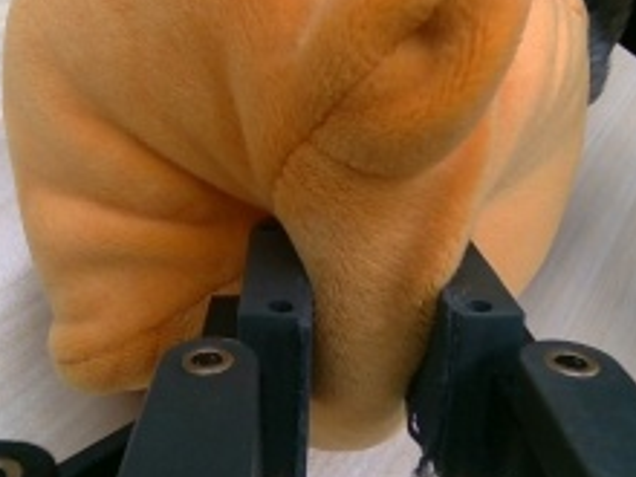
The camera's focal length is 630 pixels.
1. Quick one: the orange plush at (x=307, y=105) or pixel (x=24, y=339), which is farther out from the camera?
pixel (x=24, y=339)
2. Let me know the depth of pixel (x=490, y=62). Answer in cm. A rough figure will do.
approx. 7 cm
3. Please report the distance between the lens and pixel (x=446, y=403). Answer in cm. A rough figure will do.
approx. 8 cm
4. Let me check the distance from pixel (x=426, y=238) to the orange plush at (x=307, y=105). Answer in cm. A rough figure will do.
approx. 2 cm
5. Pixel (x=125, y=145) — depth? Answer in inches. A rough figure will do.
approx. 4 in
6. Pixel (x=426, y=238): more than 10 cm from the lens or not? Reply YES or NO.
NO
